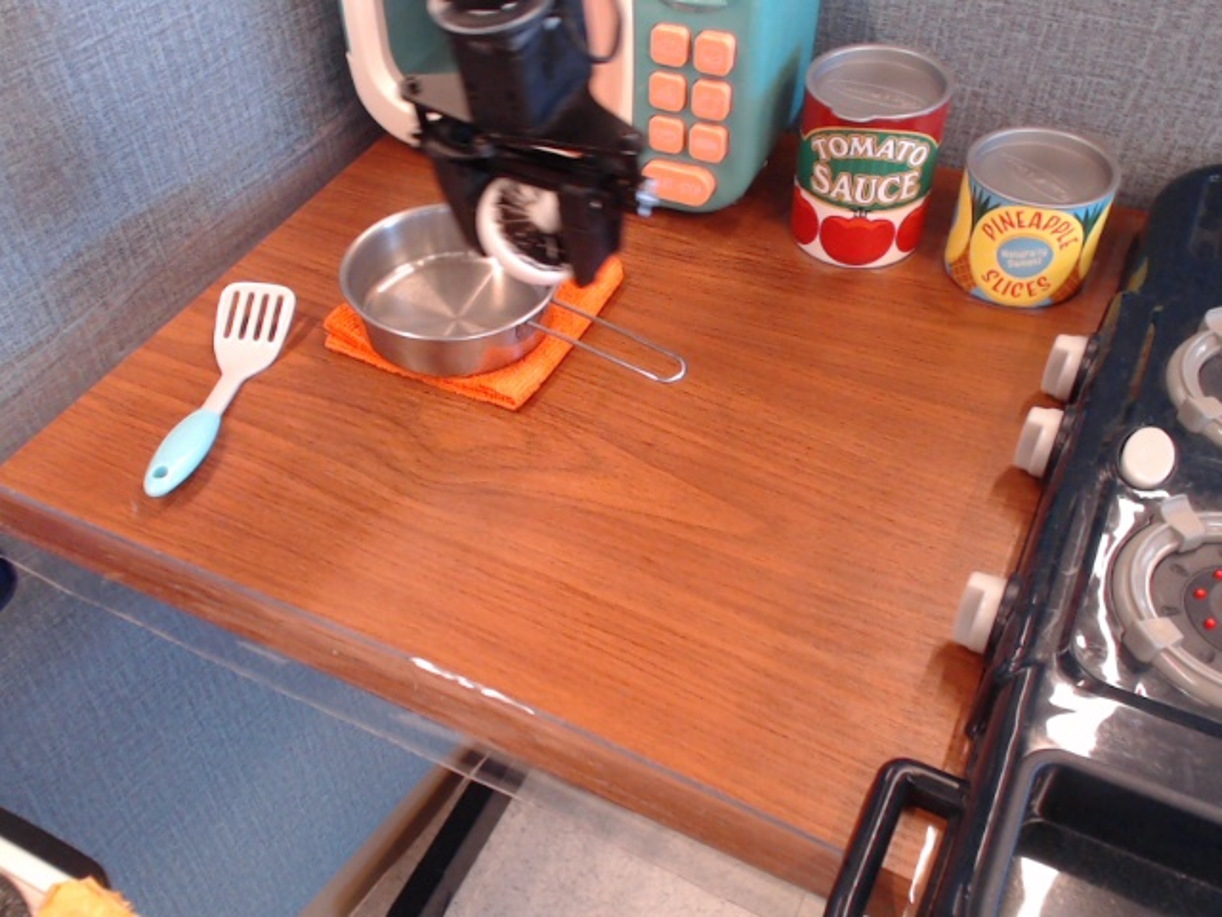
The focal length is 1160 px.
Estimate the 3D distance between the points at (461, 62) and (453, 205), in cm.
7.1
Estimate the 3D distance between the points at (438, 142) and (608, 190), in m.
0.07
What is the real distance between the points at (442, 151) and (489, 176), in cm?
3.0
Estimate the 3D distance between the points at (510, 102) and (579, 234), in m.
0.06
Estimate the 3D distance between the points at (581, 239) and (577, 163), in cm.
2.8
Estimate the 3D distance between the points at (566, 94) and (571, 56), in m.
0.01
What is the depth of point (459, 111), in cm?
42.5
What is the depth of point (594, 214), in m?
0.42
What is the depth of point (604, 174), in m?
0.42
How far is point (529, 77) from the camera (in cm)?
39.4
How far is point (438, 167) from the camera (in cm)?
44.4
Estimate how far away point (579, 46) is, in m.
0.42
